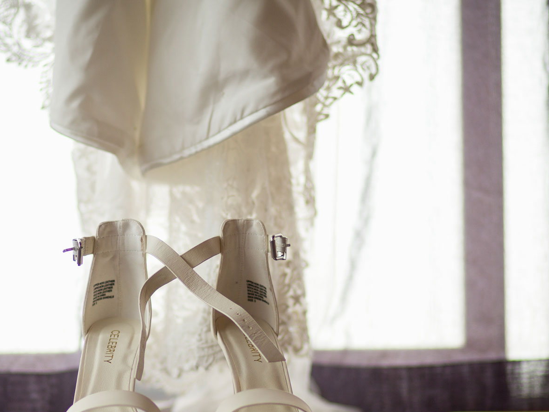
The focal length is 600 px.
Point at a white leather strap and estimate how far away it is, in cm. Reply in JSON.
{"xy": [163, 280], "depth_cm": 57.2}
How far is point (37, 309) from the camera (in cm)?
73.3
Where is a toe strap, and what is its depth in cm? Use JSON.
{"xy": [113, 402], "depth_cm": 48.9}
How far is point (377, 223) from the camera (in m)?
0.737
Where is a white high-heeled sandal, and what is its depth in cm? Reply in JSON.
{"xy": [112, 342], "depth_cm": 57.8}
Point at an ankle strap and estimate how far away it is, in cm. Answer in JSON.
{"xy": [200, 292], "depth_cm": 54.2}
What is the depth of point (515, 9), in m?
0.747
